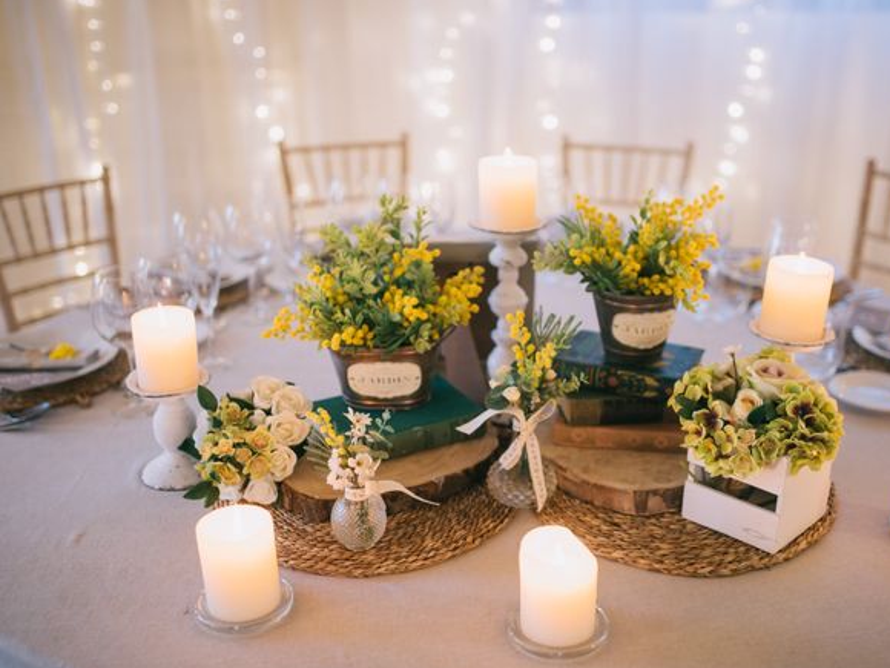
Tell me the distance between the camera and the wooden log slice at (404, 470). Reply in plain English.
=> The depth is 1.50 metres.
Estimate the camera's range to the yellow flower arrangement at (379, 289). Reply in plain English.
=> About 1.50 metres.
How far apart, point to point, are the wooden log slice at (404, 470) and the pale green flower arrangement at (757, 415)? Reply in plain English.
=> I'd say 0.37 metres.
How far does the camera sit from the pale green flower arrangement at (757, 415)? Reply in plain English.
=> I'd estimate 1.38 metres.
